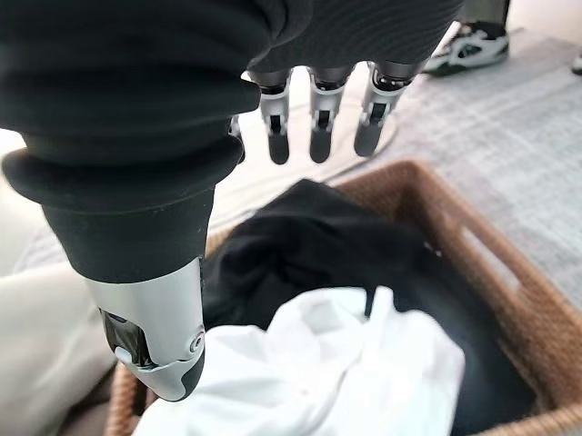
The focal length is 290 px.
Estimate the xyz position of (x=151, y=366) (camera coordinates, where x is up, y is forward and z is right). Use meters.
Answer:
(-0.042, 0.089, -0.039)

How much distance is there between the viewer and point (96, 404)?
0.276 metres

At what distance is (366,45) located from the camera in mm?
88

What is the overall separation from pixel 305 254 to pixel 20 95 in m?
0.258

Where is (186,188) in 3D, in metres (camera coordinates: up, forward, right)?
(0.009, 0.061, -0.019)

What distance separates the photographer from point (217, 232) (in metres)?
0.345

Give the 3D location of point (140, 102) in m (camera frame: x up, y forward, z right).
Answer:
(0.022, 0.049, -0.023)

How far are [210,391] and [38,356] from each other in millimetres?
188

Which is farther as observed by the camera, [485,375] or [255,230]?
[255,230]

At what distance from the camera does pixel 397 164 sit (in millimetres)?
358

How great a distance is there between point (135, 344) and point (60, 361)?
25.9 centimetres

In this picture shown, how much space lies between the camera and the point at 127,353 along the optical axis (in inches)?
3.39

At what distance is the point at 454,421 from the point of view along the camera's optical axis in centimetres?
19.5

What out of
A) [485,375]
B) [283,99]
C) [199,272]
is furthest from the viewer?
[485,375]

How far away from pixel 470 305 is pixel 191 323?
265 mm

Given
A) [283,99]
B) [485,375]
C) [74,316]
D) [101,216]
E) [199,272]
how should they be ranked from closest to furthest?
[101,216], [199,272], [283,99], [485,375], [74,316]

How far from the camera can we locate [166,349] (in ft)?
0.289

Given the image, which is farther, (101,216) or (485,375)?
(485,375)

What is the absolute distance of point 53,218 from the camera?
63 millimetres

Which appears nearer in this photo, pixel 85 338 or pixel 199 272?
pixel 199 272

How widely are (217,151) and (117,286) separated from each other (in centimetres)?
4.3

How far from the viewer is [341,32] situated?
8.1 cm

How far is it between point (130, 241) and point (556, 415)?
0.252 metres
